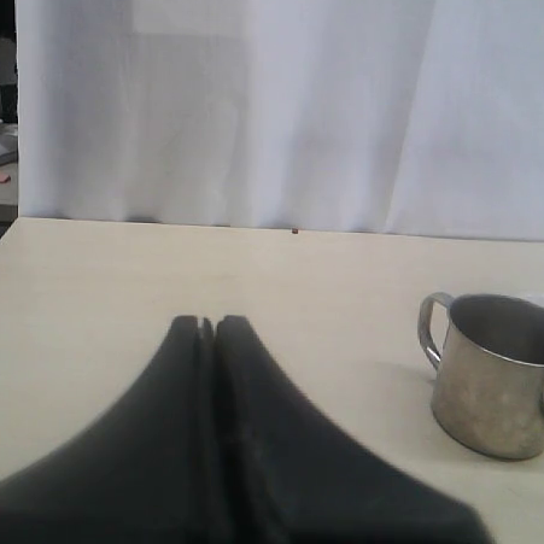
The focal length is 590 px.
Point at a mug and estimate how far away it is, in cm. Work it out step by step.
Location: (519, 345)
Opposite edges: (457, 439), (514, 298)
Size in pixels = sqrt((514 - 457)^2 + (439 - 298)^2) = 152 px
Physical size ≈ 10.4 cm
Depth = focal length * physical size / size in pixels = 590 * 10.4 / 152 = 40.4 cm
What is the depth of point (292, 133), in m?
0.653
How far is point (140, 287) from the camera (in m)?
0.575
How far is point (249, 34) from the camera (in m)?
0.607
